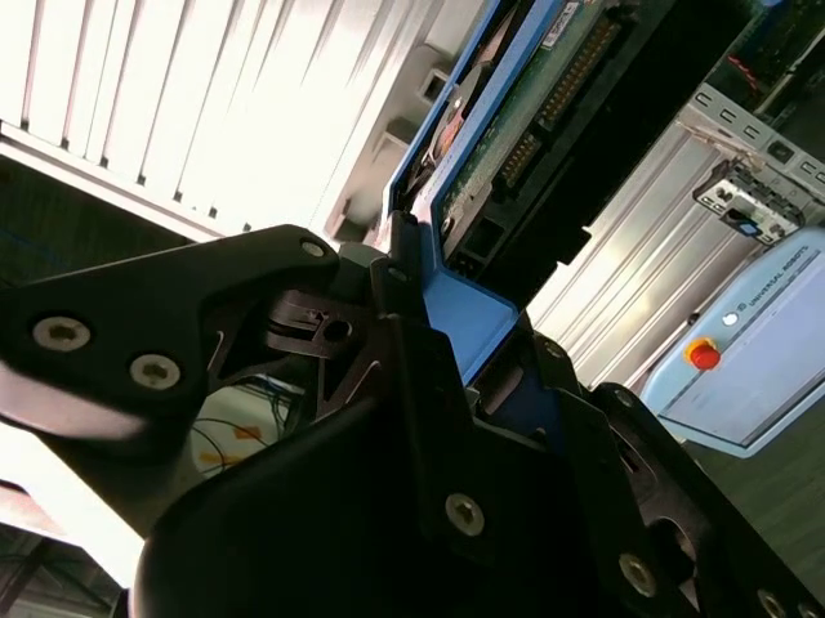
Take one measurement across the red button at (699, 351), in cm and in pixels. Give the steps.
Real size ≈ 3.9 cm
Opposite edges: (690, 342), (715, 367)
Size in the image = √((715 − 690)² + (367 − 342)²) = 35 px
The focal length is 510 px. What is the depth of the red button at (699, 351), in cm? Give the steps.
Depth = focal length × real size / size in the image = 510 × 3.9 / 35 = 56.8 cm
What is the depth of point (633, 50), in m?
0.107
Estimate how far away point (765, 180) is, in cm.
40.9
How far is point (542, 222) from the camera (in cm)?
12.6
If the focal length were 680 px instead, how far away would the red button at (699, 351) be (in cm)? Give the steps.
Depth = focal length × real size / size in the image = 680 × 3.9 / 35 = 75.8 cm
